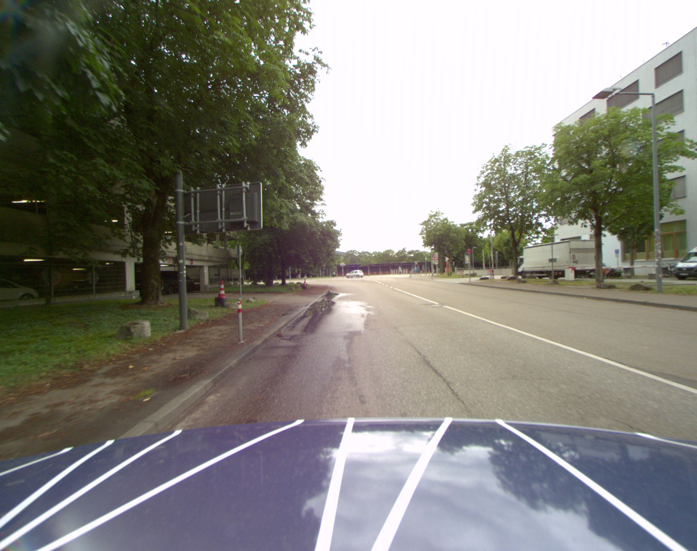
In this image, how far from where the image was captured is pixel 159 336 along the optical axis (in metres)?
7.44

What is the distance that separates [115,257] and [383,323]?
11.8 metres

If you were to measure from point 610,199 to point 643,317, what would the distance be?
1220 centimetres

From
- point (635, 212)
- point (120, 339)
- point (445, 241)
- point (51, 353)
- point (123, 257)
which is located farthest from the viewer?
point (445, 241)

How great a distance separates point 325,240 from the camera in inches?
1014

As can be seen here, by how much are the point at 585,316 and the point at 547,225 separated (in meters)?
18.5

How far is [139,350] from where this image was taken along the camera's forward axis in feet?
20.1

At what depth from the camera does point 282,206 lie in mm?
15034

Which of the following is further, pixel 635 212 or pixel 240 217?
pixel 635 212

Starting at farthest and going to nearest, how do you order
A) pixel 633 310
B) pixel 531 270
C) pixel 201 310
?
pixel 531 270 → pixel 201 310 → pixel 633 310

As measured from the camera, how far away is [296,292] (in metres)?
23.8

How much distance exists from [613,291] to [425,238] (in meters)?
29.2

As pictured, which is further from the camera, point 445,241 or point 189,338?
point 445,241

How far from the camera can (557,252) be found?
26.0 metres

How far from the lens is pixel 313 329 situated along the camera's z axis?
29.7ft

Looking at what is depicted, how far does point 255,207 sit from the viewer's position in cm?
780

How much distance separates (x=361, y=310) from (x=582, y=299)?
369 inches

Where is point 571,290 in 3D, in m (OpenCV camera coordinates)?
(11.32, 0.74, 14.51)

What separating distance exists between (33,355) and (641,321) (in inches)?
540

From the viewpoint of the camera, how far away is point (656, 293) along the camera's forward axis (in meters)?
11.5

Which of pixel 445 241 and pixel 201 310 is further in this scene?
pixel 445 241

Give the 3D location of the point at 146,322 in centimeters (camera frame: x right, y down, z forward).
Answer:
(-614, 142, 886)

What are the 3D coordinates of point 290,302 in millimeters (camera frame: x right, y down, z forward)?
(-3334, 1552, 16530)
